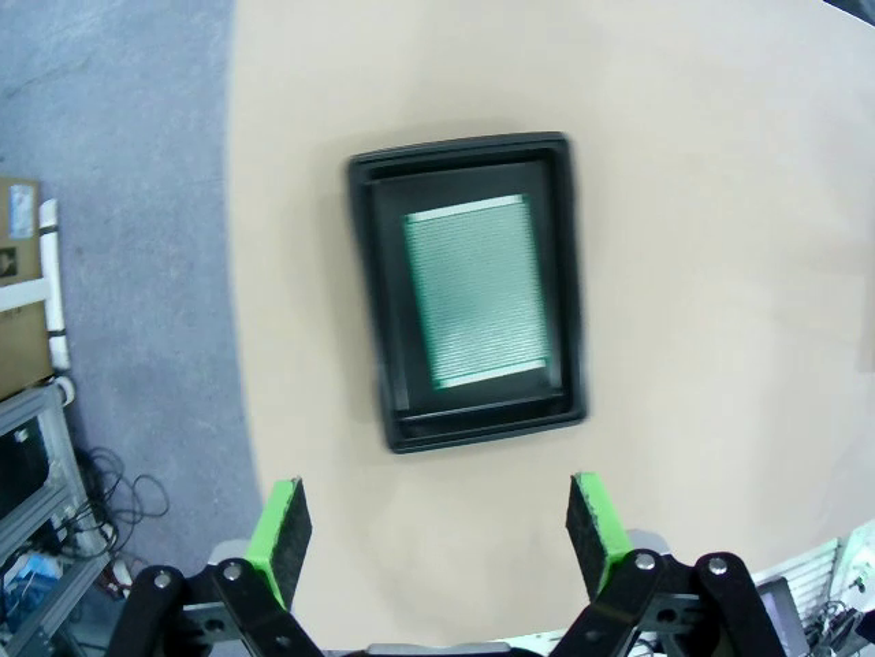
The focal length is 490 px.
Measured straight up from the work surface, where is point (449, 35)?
0.0 cm
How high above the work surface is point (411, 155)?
3.0 cm
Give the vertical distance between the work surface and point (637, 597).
25.6 cm
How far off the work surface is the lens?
32.5 cm
